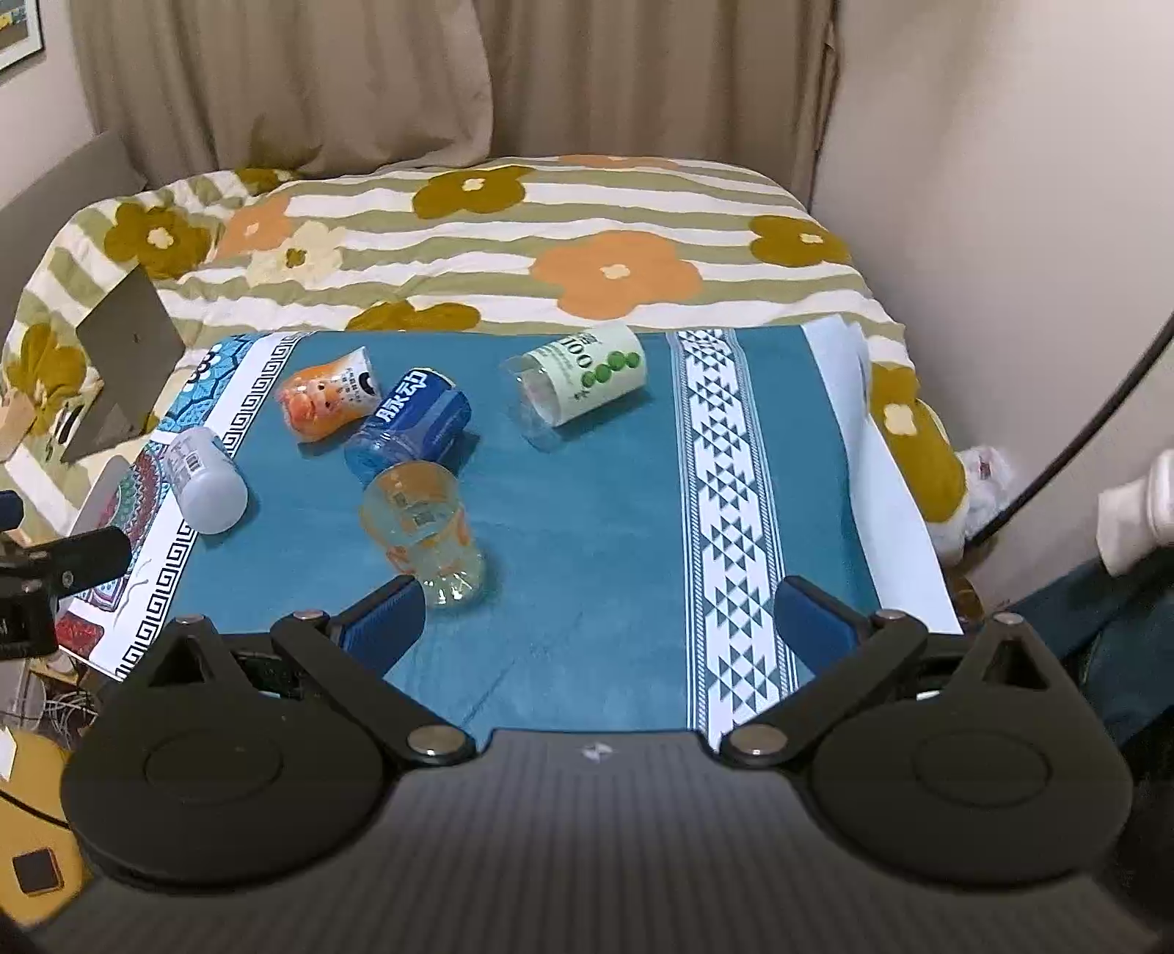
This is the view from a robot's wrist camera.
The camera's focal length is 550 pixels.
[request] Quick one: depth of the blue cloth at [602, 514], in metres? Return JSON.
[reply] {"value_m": 0.387}
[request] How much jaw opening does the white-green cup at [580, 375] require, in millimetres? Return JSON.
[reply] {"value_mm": 60}
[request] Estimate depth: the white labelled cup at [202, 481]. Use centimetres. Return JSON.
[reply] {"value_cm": 32.9}
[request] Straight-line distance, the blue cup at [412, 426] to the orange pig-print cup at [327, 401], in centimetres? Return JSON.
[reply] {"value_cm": 9.5}
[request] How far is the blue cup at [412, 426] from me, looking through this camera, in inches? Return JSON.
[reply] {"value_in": 14.3}
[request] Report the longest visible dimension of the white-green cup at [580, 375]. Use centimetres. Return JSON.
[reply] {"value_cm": 11.7}
